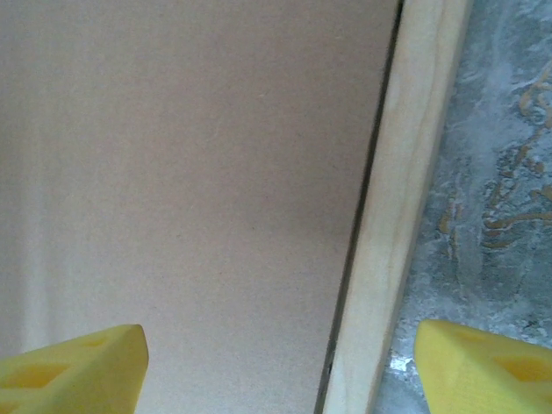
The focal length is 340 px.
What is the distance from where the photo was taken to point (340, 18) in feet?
0.374

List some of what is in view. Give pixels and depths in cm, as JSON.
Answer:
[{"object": "board", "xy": [189, 157], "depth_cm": 15.5}]

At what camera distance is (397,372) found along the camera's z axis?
4.73 inches

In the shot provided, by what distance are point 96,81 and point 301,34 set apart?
0.118 metres

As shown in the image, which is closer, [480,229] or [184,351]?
[480,229]

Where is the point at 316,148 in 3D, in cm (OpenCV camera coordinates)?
(1.5, -2.1, 12.5)

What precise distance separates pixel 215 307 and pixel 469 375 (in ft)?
0.373

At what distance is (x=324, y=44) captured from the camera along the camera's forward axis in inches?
4.65

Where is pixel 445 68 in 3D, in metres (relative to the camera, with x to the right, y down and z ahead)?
(0.049, -0.040, 0.099)

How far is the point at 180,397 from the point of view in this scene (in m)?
0.182

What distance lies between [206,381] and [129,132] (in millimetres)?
131

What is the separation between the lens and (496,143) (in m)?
0.095

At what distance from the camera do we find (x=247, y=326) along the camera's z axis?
0.151 metres

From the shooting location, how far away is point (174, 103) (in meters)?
0.155

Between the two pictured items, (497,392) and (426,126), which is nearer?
(497,392)

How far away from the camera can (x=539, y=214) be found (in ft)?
0.304

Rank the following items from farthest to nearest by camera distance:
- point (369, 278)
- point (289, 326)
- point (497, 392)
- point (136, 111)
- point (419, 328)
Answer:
point (136, 111) → point (289, 326) → point (369, 278) → point (419, 328) → point (497, 392)

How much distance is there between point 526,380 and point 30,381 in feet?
0.328
